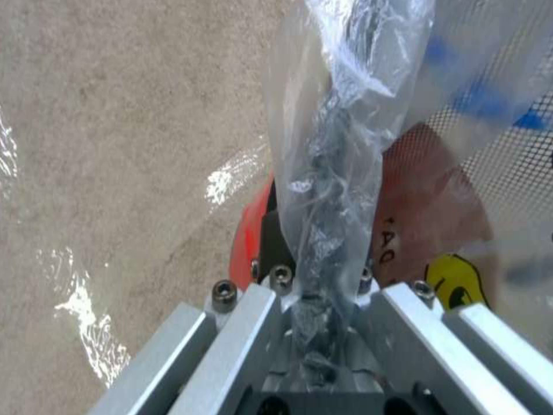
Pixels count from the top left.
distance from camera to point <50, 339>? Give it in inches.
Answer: 14.7 inches.
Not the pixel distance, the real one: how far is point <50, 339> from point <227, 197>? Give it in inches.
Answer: 11.1 inches.
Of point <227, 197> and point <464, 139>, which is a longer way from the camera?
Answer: Point <227, 197>.
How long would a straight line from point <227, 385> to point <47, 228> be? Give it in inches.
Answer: 18.0 inches.
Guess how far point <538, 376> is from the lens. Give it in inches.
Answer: 2.5 inches.
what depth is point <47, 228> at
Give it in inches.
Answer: 15.6 inches.
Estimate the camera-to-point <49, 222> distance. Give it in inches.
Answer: 15.7 inches.
